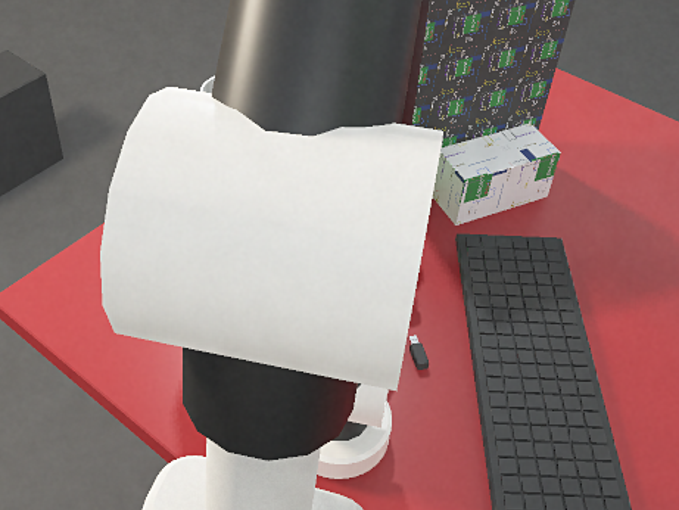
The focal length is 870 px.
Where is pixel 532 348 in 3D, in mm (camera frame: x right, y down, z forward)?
(210, 101, 966)

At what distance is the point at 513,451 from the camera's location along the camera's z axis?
0.872 meters

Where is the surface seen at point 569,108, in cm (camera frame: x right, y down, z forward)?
(33.8, -21.7, 129.9)

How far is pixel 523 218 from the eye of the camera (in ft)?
3.701

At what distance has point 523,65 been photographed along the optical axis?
106.9cm

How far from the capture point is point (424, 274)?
1050mm

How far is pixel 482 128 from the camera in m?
1.120

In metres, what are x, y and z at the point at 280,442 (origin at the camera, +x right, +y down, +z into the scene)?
(-0.019, 0.062, 0.289)

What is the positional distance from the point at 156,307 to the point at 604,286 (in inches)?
34.93

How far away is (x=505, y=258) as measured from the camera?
1.053 metres

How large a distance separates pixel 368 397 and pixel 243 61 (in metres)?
0.555

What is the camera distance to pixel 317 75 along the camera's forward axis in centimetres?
25.0

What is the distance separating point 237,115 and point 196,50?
2722 millimetres

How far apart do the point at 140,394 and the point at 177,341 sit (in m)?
0.676

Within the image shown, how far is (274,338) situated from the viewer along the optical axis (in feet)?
0.807

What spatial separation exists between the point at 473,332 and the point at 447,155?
0.237 metres

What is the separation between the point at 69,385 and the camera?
1.929 m
